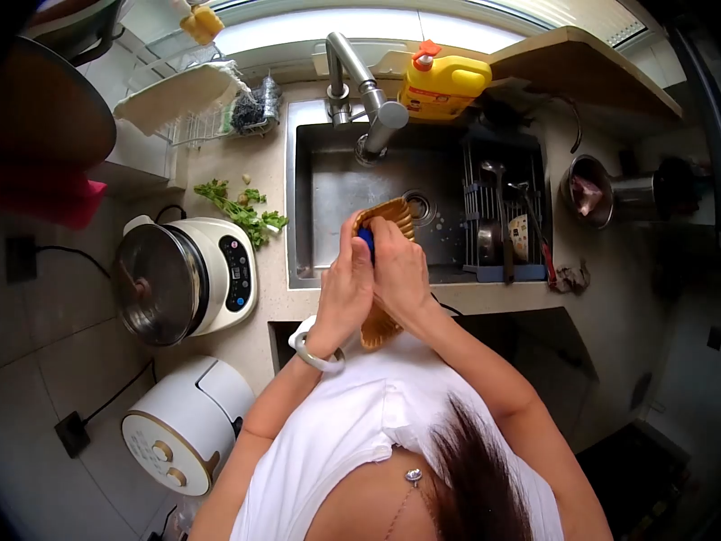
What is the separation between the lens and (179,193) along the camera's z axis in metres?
0.540

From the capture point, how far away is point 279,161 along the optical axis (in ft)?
1.889

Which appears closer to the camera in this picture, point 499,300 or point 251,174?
point 251,174

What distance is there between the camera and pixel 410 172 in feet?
3.081

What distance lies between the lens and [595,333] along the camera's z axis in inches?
26.01

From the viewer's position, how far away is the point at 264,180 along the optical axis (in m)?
0.576

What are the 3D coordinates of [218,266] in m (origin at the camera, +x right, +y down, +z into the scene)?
(-0.295, -0.010, 0.525)

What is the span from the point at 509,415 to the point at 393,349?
19.3 cm

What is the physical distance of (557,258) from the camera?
24.30 inches

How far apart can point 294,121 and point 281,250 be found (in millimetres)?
304

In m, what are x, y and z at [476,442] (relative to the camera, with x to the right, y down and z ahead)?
(0.098, 0.142, 0.184)

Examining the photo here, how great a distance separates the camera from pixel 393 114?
0.694 feet

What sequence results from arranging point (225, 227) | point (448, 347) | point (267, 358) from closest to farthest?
1. point (448, 347)
2. point (225, 227)
3. point (267, 358)

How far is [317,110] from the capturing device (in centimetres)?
56.4

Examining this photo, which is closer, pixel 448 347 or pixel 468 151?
pixel 448 347

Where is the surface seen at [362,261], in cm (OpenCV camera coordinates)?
(0.2, -0.9, 29.0)

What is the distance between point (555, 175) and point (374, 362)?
0.683 m

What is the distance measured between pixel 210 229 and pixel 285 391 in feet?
1.289

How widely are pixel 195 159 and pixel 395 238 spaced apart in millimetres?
567

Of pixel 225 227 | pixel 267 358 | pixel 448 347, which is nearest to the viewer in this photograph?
pixel 448 347

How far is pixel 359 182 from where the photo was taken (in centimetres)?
79.1

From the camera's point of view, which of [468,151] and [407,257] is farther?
[468,151]

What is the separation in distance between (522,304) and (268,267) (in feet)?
2.104
